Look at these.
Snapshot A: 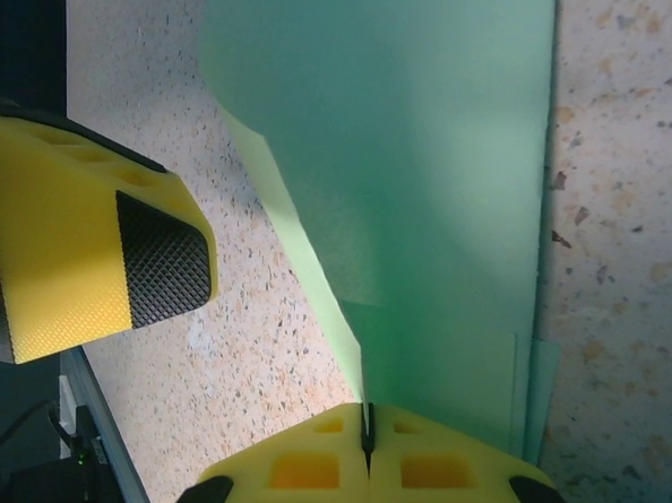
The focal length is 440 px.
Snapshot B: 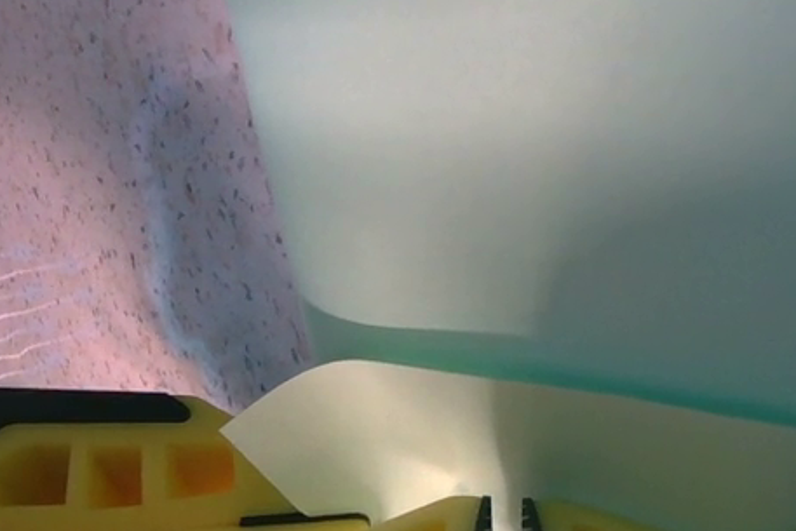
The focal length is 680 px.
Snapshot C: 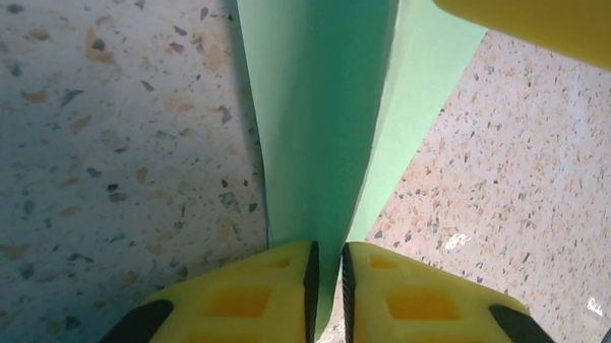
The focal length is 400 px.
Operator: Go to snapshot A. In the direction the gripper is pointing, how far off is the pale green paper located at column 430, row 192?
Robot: 27mm
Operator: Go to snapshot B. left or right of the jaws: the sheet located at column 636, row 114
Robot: right
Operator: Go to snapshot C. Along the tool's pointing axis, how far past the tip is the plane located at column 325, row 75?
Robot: 14mm
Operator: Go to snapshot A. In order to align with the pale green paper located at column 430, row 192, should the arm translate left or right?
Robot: right
